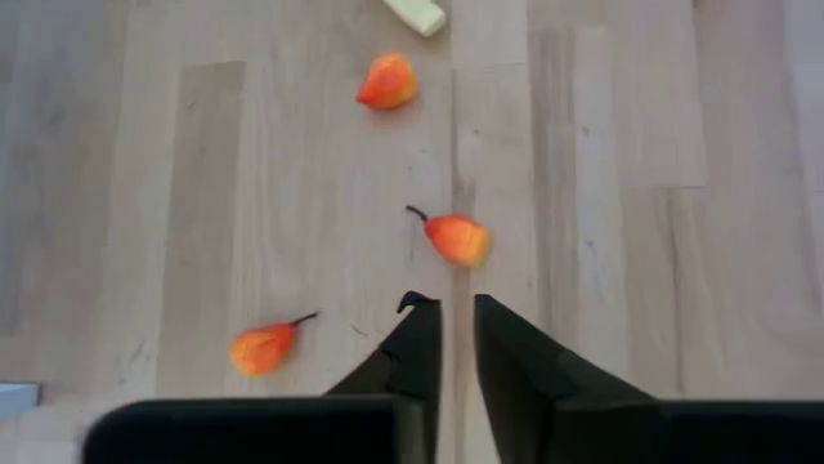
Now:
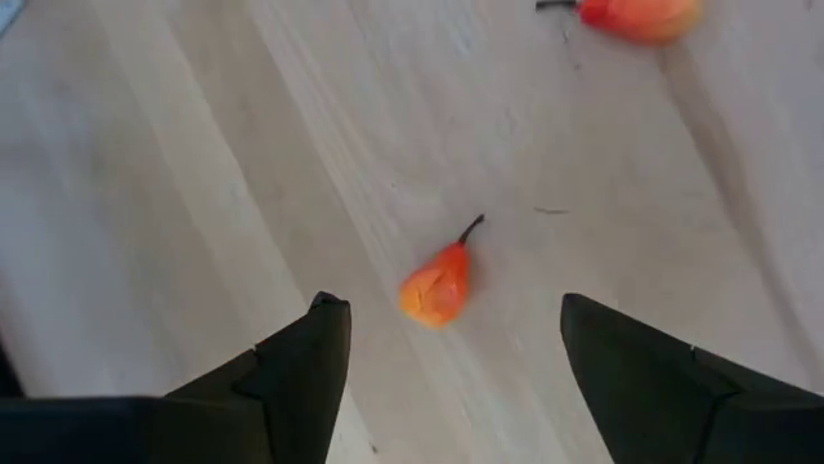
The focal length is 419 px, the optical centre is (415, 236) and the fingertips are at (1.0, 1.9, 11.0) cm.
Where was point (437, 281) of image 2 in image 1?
[266, 342]
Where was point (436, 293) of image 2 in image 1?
[260, 350]
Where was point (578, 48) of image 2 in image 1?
[417, 243]
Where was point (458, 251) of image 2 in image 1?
[288, 330]
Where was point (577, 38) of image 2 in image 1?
[419, 237]
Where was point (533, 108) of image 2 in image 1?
[378, 263]
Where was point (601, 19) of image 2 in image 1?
[434, 235]
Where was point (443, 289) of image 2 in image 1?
[267, 349]
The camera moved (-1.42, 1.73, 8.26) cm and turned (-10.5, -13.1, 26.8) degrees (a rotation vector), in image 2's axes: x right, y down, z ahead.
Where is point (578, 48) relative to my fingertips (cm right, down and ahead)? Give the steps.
In image 1: (417, 243)
Lens distortion: small
Without the rotation = (417, 243) rotated by (10.5, 13.1, -26.8) degrees = (497, 143)
Disparity in y = 143 - 48 = 95 px
Pixels from centre = 143 - 236 = -93 px
Depth = (focal length * move down - pixels from centre * move ahead) / disparity = (419 * 1.73 - (-93) * 8.26) / 95 = (724.87 - (-768.18)) / 95 = 1493.05 / 95 = 15.7 cm
Right of the camera = (x - centre x) * depth / focal length = (578 - 415) * 15.7 / 419 = 6.1 cm
Down from the camera = (y - centre y) * depth / focal length = (48 - 236) * 15.7 / 419 = -7.0 cm
From the fingertips = (right, down, depth) - fingertips = (6.1, -7.0, 15.7) - (1.0, 1.9, 11.0) = (5.1, -8.9, 4.7) cm
Between the fingers? no
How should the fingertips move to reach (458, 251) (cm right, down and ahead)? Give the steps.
In image 1: (288, 330)
Lens distortion: small
Without the rotation = (288, 330) rotated by (10.5, 13.1, -26.8) degrees = (422, 275)
Disparity in x = 422 - 458 = -36 px
Pixels from centre = 422 - 415 = 7 px
Depth = (focal length * move right - pixels from centre * move ahead) / disparity = (419 * (-1.42) - 7 * 8.26) / (-36) = (-594.98 - 57.82) / (-36) = -652.8 / (-36) = 18.1 cm
Right of the camera = (x - centre x) * depth / focal length = (458 - 415) * 18.1 / 419 = 1.9 cm
Down from the camera = (y - centre y) * depth / focal length = (251 - 236) * 18.1 / 419 = 0.6 cm
From the fingertips = (right, down, depth) - fingertips = (1.9, 0.6, 18.1) - (1.0, 1.9, 11.0) = (0.9, -1.3, 7.1) cm
Between the fingers? no
